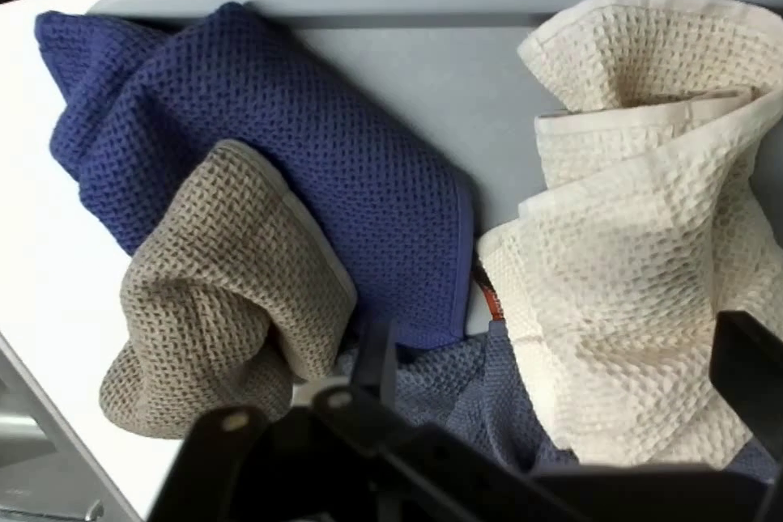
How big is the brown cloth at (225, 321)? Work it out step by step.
Physical size ≈ 14.9 cm
Edges: (147, 436), (305, 205)
Apparent size = √((305 − 147)² + (436 − 205)²) = 280 px
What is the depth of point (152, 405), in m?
0.29
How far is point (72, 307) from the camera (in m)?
0.44
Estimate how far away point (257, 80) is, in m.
0.25
